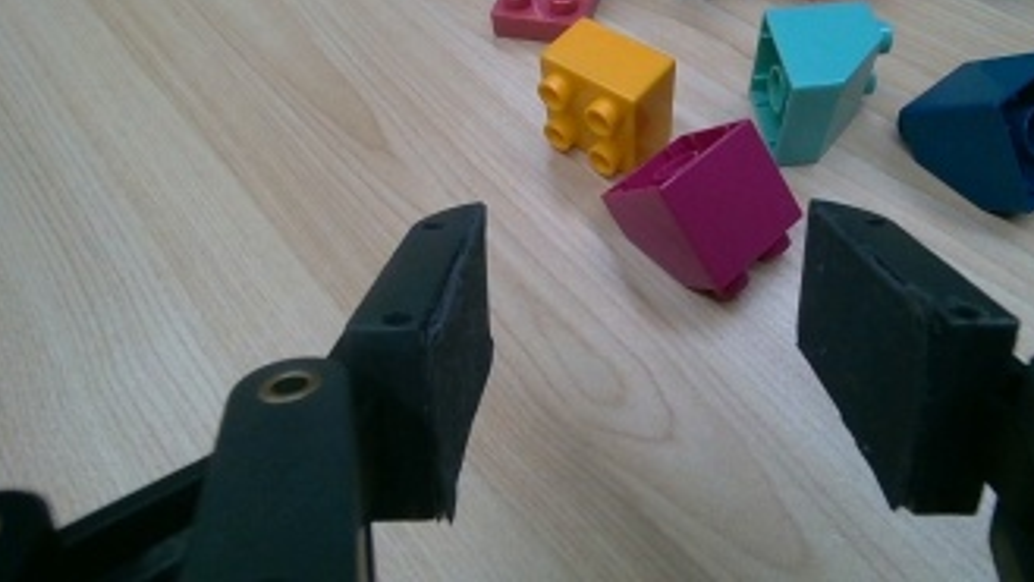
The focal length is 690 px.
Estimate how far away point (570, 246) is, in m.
0.183
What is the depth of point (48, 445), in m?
0.158
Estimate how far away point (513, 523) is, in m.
0.143
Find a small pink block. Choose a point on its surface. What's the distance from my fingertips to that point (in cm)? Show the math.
Where the fingertips would meet: at (640, 245), depth ~ 11.2 cm
Small pink block: at (705, 212), depth ~ 15.7 cm
Ahead = object depth - fingertip depth = 15.7 - 11.2 = 4.5 cm
Right of the fingertips ~ 1.9 cm
Down from the fingertips ~ -0.5 cm
Total distance = sqrt(ahead**2 + right**2 + down**2) = sqrt(4.5**2 + 1.9**2 + (-0.5)**2) = 4.9 cm
